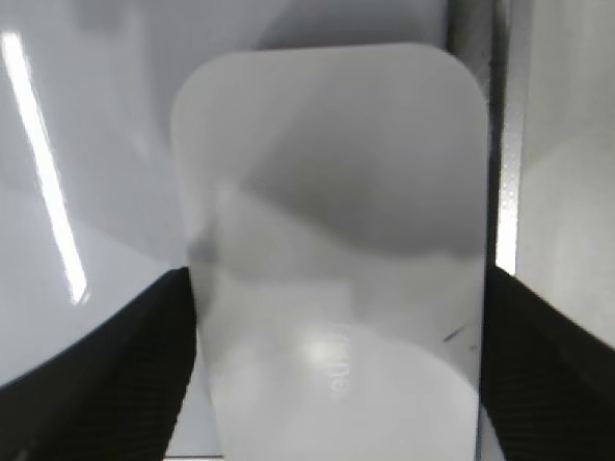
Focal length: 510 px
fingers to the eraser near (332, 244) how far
The distance from the fingertips to the eraser near (332, 244) is 20 millimetres.
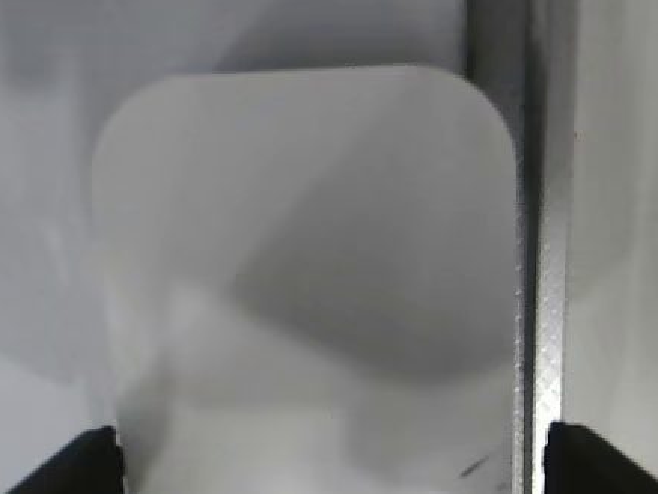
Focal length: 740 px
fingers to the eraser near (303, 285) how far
The distance from the fingertips to the eraser near (303, 285) is 32 millimetres.
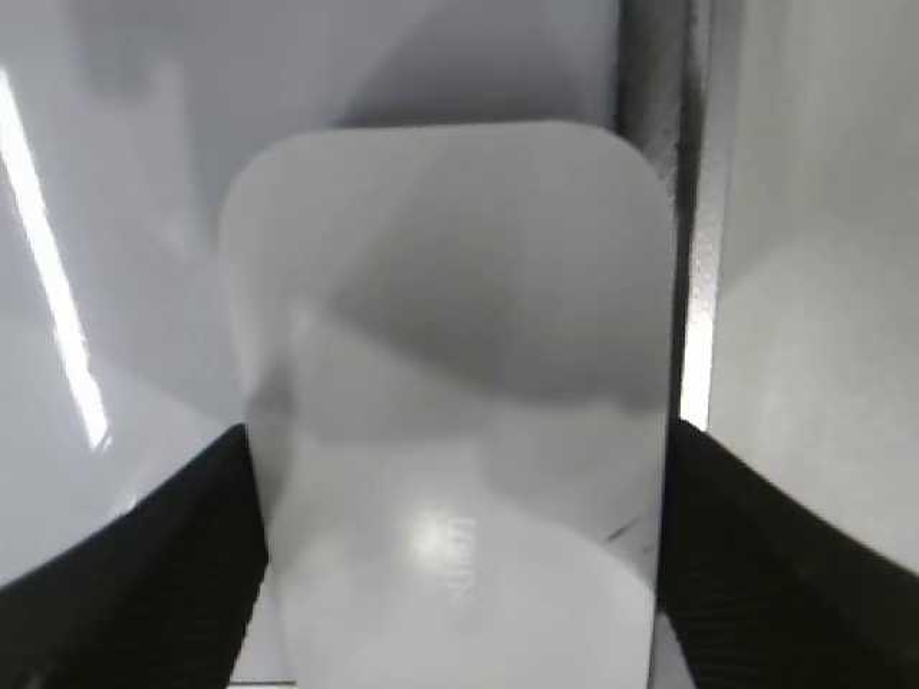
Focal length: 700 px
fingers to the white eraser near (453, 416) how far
The distance from the fingertips to the white eraser near (453, 416) is 21 millimetres.
